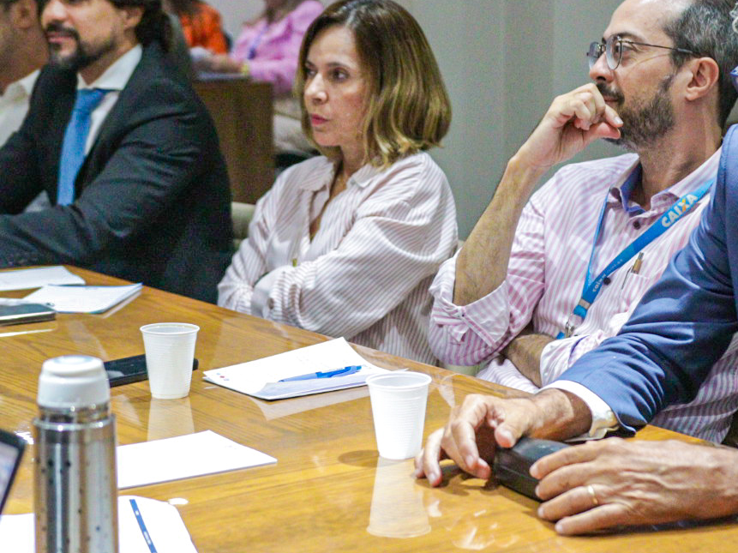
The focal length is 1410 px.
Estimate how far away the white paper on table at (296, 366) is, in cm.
207.0
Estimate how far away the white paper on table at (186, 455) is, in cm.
166.1
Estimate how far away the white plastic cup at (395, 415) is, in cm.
165.8
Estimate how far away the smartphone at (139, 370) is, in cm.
204.3
